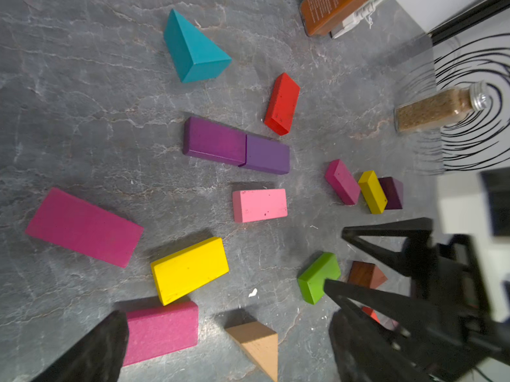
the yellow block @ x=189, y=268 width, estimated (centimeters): 3.2
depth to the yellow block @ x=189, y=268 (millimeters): 174
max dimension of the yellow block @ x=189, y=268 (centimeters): 6.1
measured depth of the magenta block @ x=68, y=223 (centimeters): 13.5
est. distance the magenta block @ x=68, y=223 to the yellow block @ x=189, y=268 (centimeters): 8.8
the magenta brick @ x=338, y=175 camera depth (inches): 11.4
